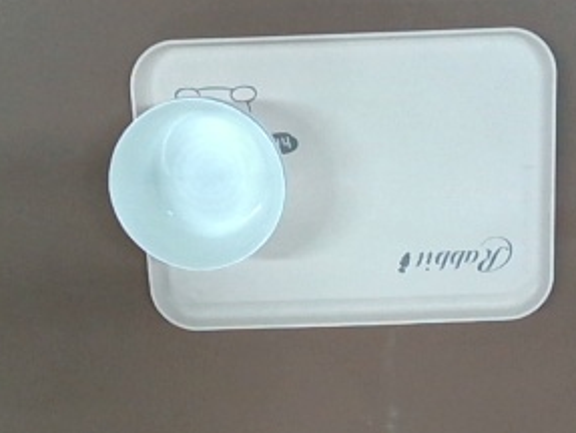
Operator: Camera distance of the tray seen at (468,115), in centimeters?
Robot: 55.7
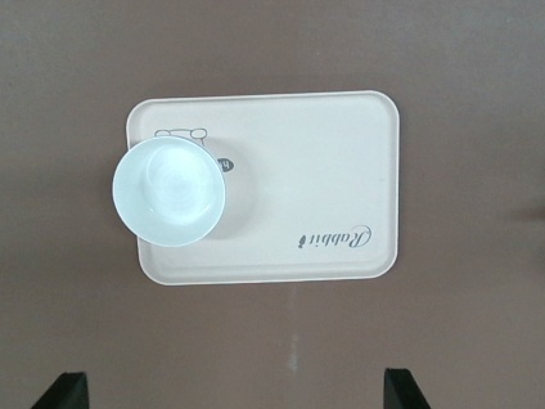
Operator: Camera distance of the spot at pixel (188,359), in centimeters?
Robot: 63.4
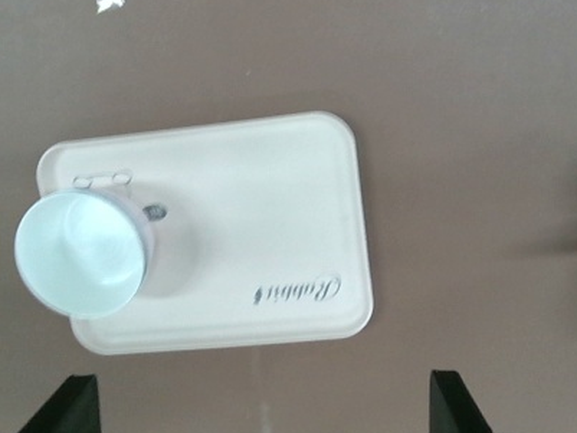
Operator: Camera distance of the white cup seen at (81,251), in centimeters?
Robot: 55.0
